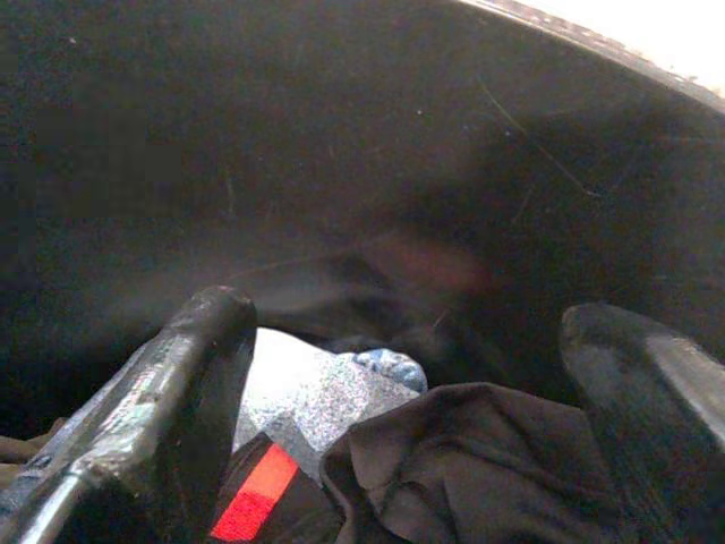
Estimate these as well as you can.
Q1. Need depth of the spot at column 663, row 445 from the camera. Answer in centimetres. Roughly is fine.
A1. Approx. 7 cm.

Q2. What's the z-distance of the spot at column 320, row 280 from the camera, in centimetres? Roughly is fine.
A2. Approx. 21 cm.

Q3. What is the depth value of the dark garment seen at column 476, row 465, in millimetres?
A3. Approx. 165 mm.

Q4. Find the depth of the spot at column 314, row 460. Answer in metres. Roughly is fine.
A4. Approx. 0.19 m.

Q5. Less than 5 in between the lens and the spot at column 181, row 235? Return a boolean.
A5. False

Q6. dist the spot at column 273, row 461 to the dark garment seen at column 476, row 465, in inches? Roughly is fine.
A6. Approx. 3 in.

